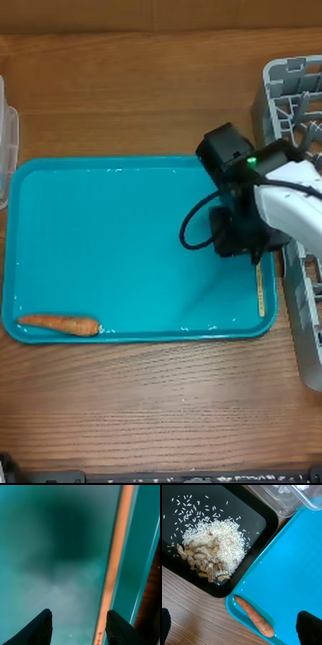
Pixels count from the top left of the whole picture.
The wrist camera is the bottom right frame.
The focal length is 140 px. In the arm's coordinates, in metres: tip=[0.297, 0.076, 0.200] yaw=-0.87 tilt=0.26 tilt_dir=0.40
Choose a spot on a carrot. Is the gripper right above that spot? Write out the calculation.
Carrot: pixel (253, 615)
Where the gripper would land: (225, 562)
Gap right in the image ≈ 0.059 m
Gap up in the image ≈ -0.115 m
Image right, in the arm's axes = (cos(yaw), sin(yaw)) = (cos(-0.87), sin(-0.87)) = (0.645, -0.764)
Image up, in the arm's axes = (-sin(yaw), cos(yaw)) = (0.764, 0.645)
Move = gap right × image right + gap up × image up = 0.059 × (0.645, -0.764) + (-0.115) × (0.764, 0.645) = (-0.050, -0.119) m
Goal = tip + move = (0.297, 0.076) + (-0.050, -0.119) = (0.247, -0.043) m
Distance to move = √((-0.050)² + (-0.119)²) = 0.129 m
Lined up (within 0.02 m)? 0.129 ≥ 0.02, so no
